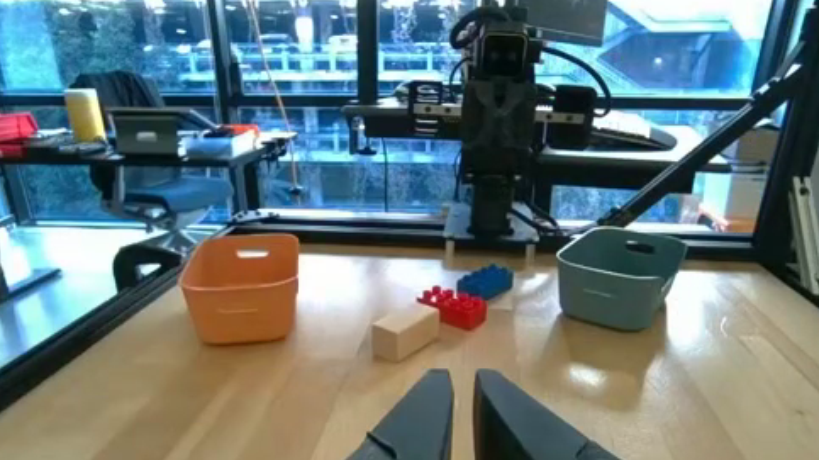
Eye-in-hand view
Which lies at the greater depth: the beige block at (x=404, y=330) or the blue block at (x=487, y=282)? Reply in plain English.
The blue block, by depth.
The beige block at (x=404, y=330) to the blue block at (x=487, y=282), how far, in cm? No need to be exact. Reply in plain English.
It comes to 17 cm.
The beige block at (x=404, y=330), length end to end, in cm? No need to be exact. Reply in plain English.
I'd put the beige block at (x=404, y=330) at 7 cm.
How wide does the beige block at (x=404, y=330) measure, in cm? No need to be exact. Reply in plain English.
Around 4 cm, I'd say.
